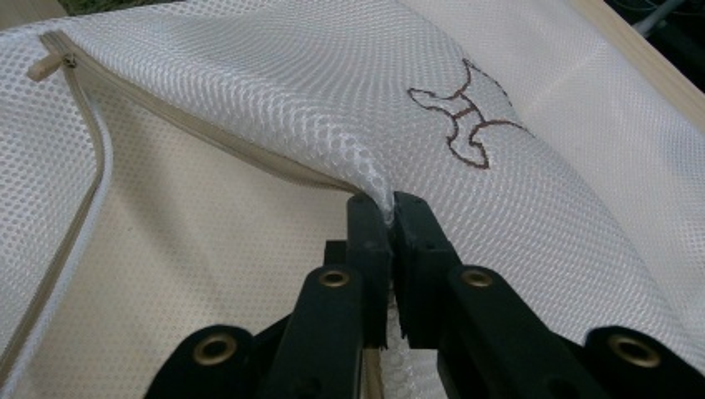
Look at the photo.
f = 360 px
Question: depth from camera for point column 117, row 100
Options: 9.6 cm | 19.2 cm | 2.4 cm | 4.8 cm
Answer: 19.2 cm

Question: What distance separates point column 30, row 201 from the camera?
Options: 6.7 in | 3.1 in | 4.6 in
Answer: 6.7 in

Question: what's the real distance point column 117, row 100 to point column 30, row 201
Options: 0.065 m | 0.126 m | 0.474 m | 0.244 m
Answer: 0.065 m

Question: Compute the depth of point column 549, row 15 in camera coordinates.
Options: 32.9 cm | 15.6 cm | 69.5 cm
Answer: 32.9 cm

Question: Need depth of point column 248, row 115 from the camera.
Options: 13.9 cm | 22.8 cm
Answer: 13.9 cm

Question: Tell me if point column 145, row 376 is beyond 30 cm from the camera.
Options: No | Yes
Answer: No

